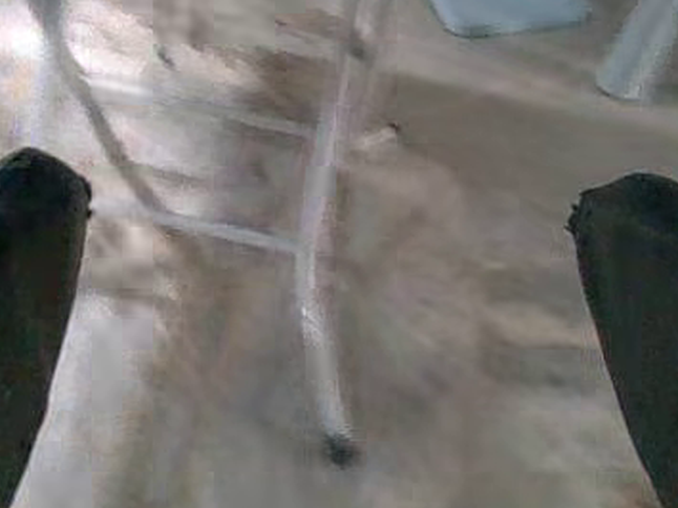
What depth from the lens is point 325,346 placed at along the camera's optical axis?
2.991 ft

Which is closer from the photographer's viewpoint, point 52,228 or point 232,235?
point 52,228

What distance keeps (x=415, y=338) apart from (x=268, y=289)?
20.0 cm

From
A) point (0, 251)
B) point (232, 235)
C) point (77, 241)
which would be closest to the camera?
point (0, 251)

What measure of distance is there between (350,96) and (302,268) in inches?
8.08

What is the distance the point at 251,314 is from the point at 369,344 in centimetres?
15.5

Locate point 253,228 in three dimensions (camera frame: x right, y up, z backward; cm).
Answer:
(-12.2, 3.7, -109.8)

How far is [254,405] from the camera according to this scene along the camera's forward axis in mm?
921

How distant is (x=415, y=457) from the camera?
0.92 m

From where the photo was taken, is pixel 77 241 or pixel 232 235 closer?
pixel 77 241

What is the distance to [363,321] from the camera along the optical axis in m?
1.02

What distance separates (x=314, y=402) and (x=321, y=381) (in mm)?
50

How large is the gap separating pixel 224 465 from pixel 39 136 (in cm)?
42.5

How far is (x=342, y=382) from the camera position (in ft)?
3.15

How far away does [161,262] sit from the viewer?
1.03 m

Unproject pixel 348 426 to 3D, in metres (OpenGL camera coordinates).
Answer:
(0.009, -0.195, -0.904)

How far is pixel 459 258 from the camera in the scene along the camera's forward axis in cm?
113.1

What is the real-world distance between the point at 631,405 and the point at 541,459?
900 millimetres

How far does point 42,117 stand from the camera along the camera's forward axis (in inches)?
33.61

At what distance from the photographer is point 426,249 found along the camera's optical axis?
1.13 meters

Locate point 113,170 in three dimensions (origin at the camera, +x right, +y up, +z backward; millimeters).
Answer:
(-333, 122, -1123)

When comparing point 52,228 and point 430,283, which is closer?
point 52,228

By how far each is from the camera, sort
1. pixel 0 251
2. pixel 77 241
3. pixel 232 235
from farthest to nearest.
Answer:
1. pixel 232 235
2. pixel 77 241
3. pixel 0 251
